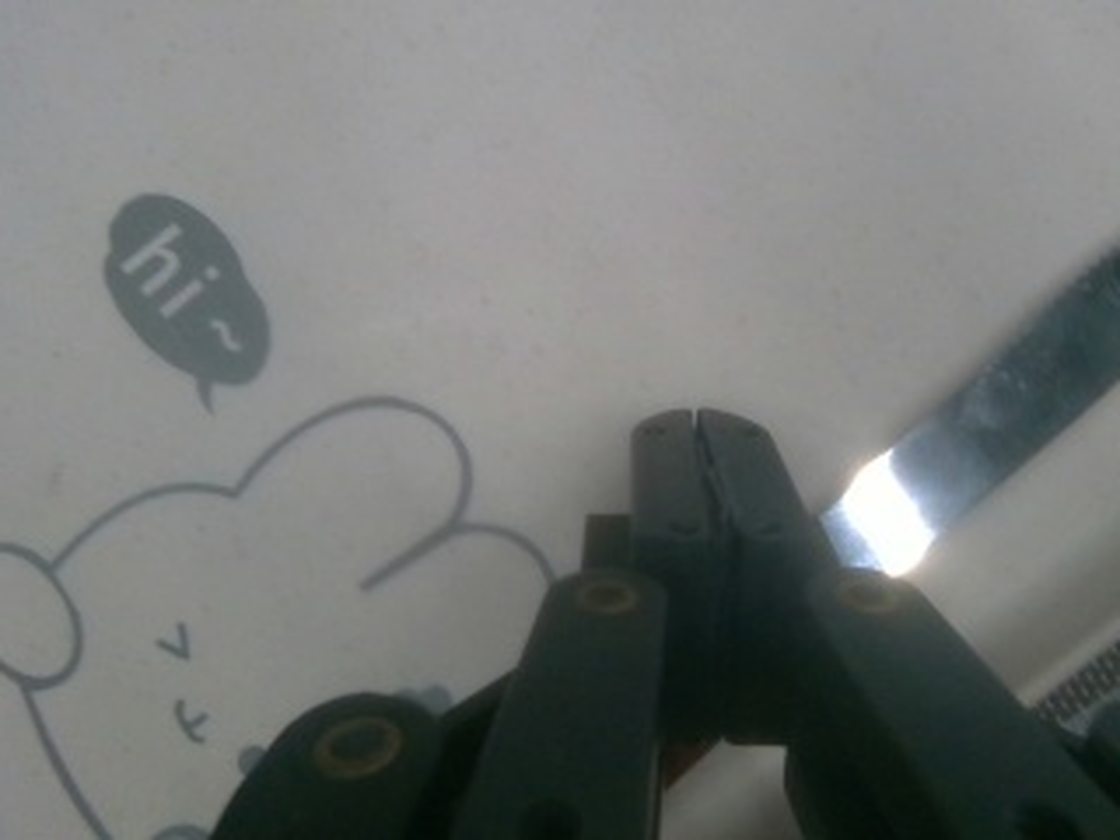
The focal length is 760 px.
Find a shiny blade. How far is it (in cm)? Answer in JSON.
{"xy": [918, 488], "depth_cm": 9.8}
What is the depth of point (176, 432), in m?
0.11
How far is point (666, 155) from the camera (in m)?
0.12
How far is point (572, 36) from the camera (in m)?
0.12
